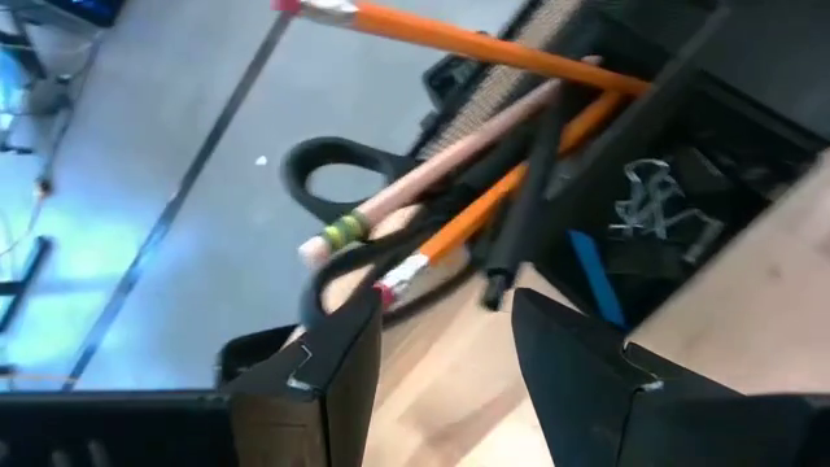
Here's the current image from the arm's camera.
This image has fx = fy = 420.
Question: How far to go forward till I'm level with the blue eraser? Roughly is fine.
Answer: 0.10 m.

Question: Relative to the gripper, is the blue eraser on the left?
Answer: No.

